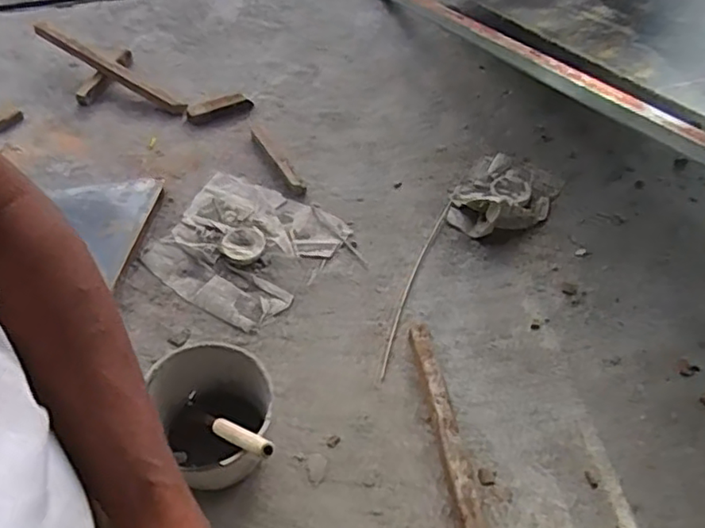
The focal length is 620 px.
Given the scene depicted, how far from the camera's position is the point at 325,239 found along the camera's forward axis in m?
1.771

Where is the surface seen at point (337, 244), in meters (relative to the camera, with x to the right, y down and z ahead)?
(-0.042, -0.056, 1.758)

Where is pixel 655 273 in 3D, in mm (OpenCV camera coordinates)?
(865, 27, 1782)

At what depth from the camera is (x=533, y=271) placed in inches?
69.62

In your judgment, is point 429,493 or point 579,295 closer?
point 429,493

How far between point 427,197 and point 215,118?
74.6 cm

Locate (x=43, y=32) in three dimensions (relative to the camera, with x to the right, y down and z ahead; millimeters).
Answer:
(-1041, -779, 2077)

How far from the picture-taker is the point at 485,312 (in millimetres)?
1653

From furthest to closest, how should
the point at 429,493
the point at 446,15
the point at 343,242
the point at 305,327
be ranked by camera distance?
the point at 446,15
the point at 343,242
the point at 305,327
the point at 429,493

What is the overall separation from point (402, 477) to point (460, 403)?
23.1 cm

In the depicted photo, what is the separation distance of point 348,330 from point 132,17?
150.4cm

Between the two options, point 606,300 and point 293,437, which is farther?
point 606,300

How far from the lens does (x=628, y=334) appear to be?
164.3 cm

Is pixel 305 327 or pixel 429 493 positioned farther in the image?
pixel 305 327

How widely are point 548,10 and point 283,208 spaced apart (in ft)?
3.888

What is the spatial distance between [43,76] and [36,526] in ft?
7.076

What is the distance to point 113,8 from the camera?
91.63 inches

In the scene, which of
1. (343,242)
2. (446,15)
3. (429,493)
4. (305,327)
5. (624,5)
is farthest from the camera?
(624,5)

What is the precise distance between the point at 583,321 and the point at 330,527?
85.1 centimetres

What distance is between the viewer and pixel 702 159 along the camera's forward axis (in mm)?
1274

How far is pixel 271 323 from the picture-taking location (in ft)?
5.192

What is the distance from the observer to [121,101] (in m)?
2.021

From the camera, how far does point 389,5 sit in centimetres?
245.0
